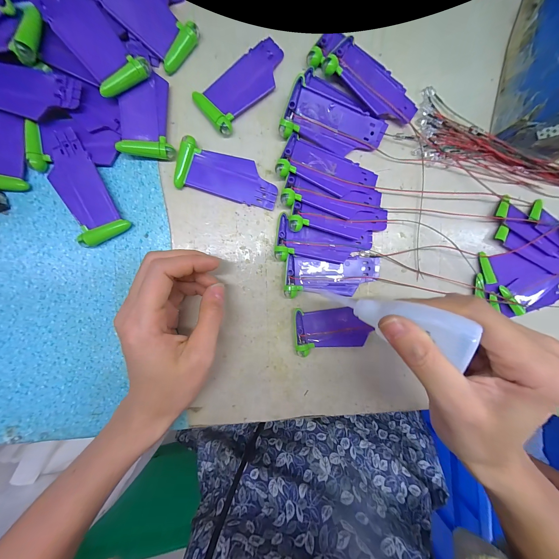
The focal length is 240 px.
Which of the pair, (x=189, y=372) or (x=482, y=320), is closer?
(x=482, y=320)

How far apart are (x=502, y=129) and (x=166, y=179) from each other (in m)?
0.309

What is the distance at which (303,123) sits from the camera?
0.685 feet

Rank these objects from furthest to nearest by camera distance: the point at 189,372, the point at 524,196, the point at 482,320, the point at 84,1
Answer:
the point at 524,196 → the point at 84,1 → the point at 189,372 → the point at 482,320

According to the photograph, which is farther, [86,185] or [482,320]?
[86,185]

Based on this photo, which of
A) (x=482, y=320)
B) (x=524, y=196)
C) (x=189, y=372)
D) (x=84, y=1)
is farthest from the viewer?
(x=524, y=196)

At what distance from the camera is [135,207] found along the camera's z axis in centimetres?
21.2

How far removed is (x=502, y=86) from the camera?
22.3cm

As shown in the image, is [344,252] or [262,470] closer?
[344,252]

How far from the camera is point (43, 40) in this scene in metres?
0.187

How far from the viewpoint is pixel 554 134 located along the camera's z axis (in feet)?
0.663

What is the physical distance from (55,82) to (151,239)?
137 mm

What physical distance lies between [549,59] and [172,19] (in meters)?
0.309

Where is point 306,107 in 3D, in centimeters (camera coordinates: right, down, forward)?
(2.3, -14.8, 20.3)

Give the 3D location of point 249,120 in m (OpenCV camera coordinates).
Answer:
(-0.027, -0.146, 0.216)

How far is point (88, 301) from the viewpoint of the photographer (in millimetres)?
212

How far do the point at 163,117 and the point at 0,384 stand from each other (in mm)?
276

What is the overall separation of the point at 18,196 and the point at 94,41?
0.466 feet

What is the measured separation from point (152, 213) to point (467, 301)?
245 millimetres

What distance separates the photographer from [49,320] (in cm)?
21.0

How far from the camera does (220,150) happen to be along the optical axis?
8.42 inches

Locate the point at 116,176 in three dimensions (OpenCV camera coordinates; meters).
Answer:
(-0.144, -0.092, 0.210)

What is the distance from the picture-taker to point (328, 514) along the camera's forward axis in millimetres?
203
